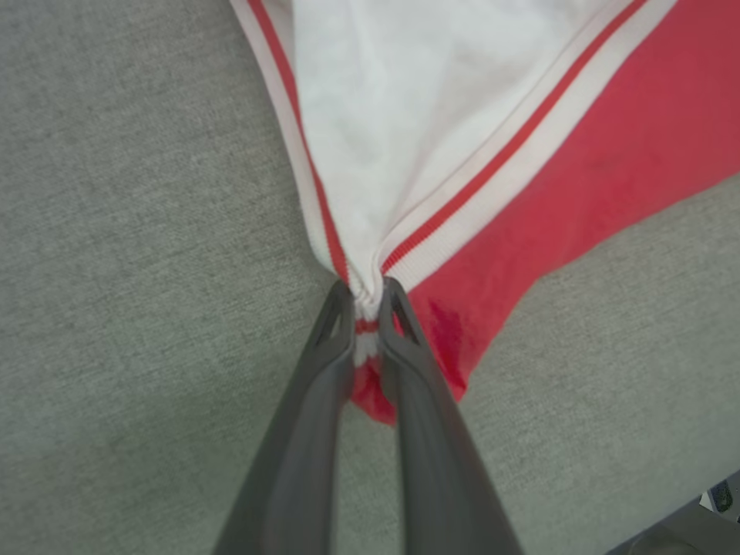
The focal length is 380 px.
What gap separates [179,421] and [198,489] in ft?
0.078

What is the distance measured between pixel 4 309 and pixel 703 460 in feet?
0.845

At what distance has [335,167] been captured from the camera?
10.3 cm

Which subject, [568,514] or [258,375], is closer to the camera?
[258,375]

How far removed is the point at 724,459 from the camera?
0.159 meters

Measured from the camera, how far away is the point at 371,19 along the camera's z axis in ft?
0.336

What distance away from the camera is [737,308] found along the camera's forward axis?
0.146 m

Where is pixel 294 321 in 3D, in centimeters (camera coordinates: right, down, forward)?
(-2.3, 1.3, 11.5)

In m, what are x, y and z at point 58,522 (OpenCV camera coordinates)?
(-0.096, 0.076, 0.109)

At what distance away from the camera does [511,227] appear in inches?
4.73

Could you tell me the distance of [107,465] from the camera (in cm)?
11.0

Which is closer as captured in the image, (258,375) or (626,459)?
(258,375)

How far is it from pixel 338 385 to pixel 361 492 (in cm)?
7.3

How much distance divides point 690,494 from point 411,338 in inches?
6.32

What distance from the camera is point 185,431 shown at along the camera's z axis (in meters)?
0.113

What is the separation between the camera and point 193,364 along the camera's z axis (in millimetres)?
111

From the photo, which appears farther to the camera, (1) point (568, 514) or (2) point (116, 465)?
(1) point (568, 514)
